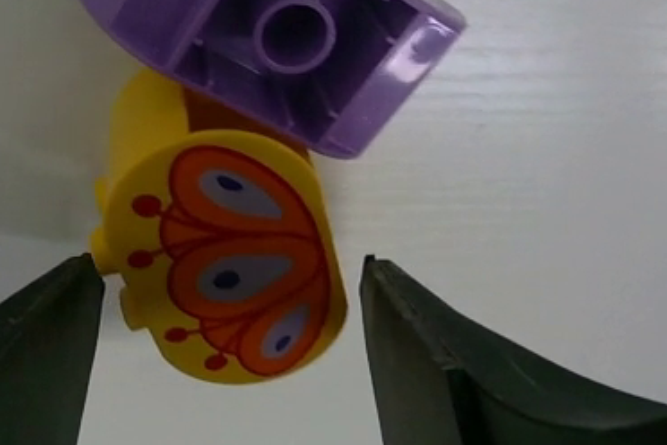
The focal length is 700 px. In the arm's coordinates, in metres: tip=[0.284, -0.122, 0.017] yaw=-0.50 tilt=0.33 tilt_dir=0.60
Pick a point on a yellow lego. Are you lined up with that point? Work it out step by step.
Yellow lego: at (226, 262)
Spot straight below the gripper: (227, 269)
Offset right in the picture ≈ -0.001 m
Offset up in the picture ≈ 0.015 m
Picture right, in the arm's axes = (cos(yaw), sin(yaw)) = (cos(-0.50), sin(-0.50)) = (0.878, -0.479)
Picture up, in the arm's axes = (-sin(yaw), cos(yaw)) = (0.479, 0.878)
Move = offset right × picture right + offset up × picture up = -0.001 × (0.878, -0.479) + 0.015 × (0.479, 0.878) = (0.006, 0.014) m
New position = tip + move = (0.284, -0.122) + (0.006, 0.014) = (0.290, -0.108) m
Length of the move = √(0.006² + 0.014²) = 0.015 m
Lined up (within 0.02 m)? 0.015 < 0.02, so yes
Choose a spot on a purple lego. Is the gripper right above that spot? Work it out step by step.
Purple lego: at (271, 20)
Spot straight below the gripper: (227, 269)
Offset right in the picture ≈ 0.007 m
Offset up in the picture ≈ 0.058 m
Picture right, in the arm's axes = (cos(yaw), sin(yaw)) = (cos(-0.50), sin(-0.50)) = (0.878, -0.479)
Picture up, in the arm's axes = (-sin(yaw), cos(yaw)) = (0.479, 0.878)
Move = offset right × picture right + offset up × picture up = 0.007 × (0.878, -0.479) + 0.058 × (0.479, 0.878) = (0.034, 0.048) m
New position = tip + move = (0.284, -0.122) + (0.034, 0.048) = (0.318, -0.074) m
Length of the move = √(0.034² + 0.048²) = 0.059 m
Lined up (within 0.02 m)? 0.059 ≥ 0.02, so no
